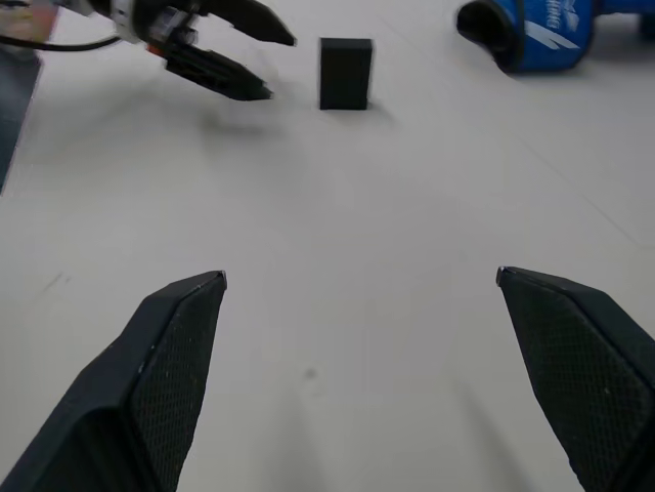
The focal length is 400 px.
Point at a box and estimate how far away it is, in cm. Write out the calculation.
Pixel: (344, 73)
Edges: (346, 38), (346, 110)
Span in the image = 110 - 38 = 72 px
True span ≈ 5.5 cm
Depth = focal length · true span / span in the image = 400 · 5.5 / 72 = 30.6 cm
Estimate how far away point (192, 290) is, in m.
0.083
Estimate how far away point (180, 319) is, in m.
0.073
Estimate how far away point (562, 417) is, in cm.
7.6
